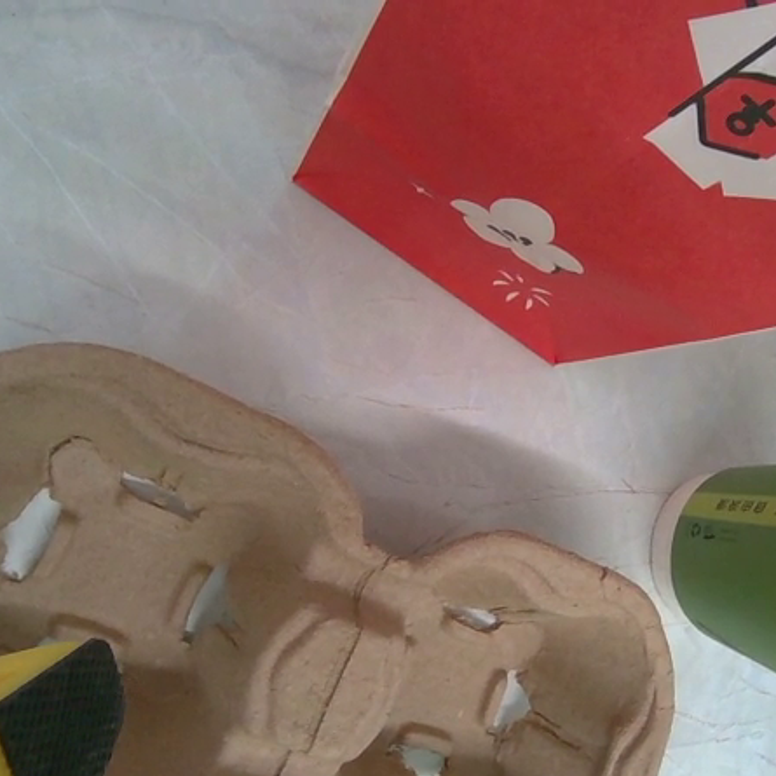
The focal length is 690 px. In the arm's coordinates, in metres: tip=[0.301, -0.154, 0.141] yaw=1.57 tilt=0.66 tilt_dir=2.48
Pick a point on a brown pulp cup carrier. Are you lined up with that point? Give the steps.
Brown pulp cup carrier: at (250, 593)
Spot straight below the gripper: (303, 579)
Gap right in the image ~ -0.010 m
Gap up in the image ~ -0.006 m
Image right, in the arm's axes = (cos(yaw), sin(yaw)) = (cos(1.57), sin(1.57)) = (0.001, 1.000)
Image up, in the arm's axes = (-sin(yaw), cos(yaw)) = (-1.000, 0.001)
Move = gap right * image right + gap up * image up = -0.010 * (0.001, 1.000) + (-0.006) * (-1.000, 0.001) = (0.006, -0.010) m
New position = tip + move = (0.301, -0.154) + (0.006, -0.010) = (0.307, -0.164) m
Distance to move = sqrt(0.006**2 + (-0.010)**2) = 0.012 m
Lined up (within 0.02 m)? 0.012 < 0.02, so yes
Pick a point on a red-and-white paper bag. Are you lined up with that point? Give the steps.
Red-and-white paper bag: at (686, 175)
Spot straight below the gripper: (303, 579)
Gap right in the image ~ 0.053 m
Gap up in the image ~ 0.083 m
Image right, in the arm's axes = (cos(yaw), sin(yaw)) = (cos(1.57), sin(1.57)) = (0.001, 1.000)
Image up, in the arm's axes = (-sin(yaw), cos(yaw)) = (-1.000, 0.001)
Move = gap right * image right + gap up * image up = 0.053 * (0.001, 1.000) + 0.083 * (-1.000, 0.001) = (-0.083, 0.053) m
New position = tip + move = (0.301, -0.154) + (-0.083, 0.053) = (0.218, -0.101) m
Distance to move = sqrt((-0.083)**2 + 0.053**2) = 0.098 m
Lined up (within 0.02 m)? 0.098 >= 0.02, so no
